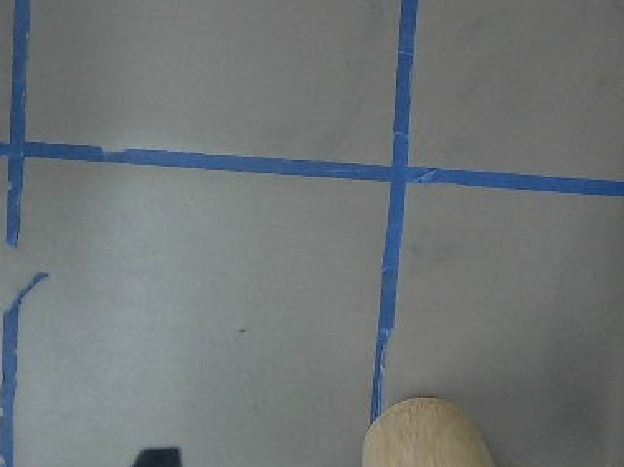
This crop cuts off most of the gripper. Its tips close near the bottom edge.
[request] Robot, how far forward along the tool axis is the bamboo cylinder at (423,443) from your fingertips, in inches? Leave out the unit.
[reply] 10.4
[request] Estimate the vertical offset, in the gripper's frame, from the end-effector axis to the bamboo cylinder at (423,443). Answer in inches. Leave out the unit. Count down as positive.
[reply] 4.5
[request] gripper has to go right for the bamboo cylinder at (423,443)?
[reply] Yep.
